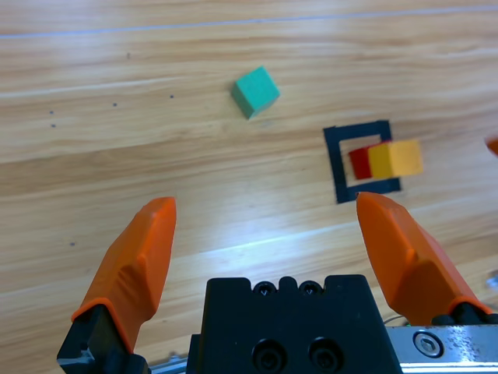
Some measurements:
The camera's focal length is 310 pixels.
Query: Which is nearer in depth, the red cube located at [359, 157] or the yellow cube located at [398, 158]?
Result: the yellow cube
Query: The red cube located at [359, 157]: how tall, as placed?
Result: 3.2 cm
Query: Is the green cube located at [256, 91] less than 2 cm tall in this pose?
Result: no
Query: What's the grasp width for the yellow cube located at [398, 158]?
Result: 3.9 cm
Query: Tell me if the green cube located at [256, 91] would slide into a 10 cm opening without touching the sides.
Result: yes
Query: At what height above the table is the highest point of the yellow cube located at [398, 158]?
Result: 8.0 cm
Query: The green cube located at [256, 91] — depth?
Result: 35.4 cm
